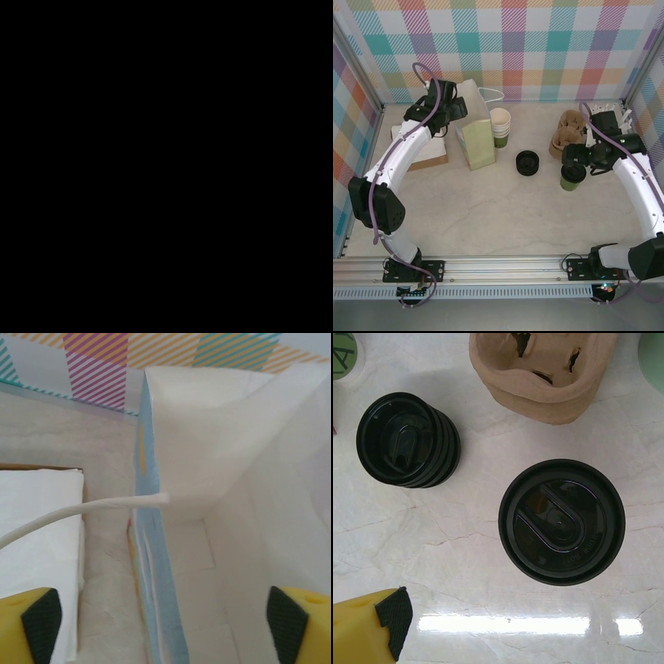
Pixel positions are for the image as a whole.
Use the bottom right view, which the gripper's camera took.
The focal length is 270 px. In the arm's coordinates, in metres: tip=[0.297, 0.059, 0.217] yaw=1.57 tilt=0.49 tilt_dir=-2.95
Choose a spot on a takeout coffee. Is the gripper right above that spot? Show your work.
Takeout coffee: pixel (561, 521)
Where the gripper would land: (556, 555)
Gap right in the picture ≈ 0.004 m
Gap up in the picture ≈ 0.023 m
Picture right, in the arm's axes = (cos(yaw), sin(yaw)) = (cos(1.57), sin(1.57)) = (0.001, 1.000)
Picture up, in the arm's axes = (-sin(yaw), cos(yaw)) = (-1.000, 0.001)
Move = gap right * picture right + gap up * picture up = 0.004 * (0.001, 1.000) + 0.023 * (-1.000, 0.001) = (-0.023, 0.004) m
Goal = tip + move = (0.297, 0.059) + (-0.023, 0.004) = (0.274, 0.063) m
Distance to move = sqrt((-0.023)^2 + 0.004^2) = 0.023 m
Lined up (within 0.02 m)? 0.023 >= 0.02, so no
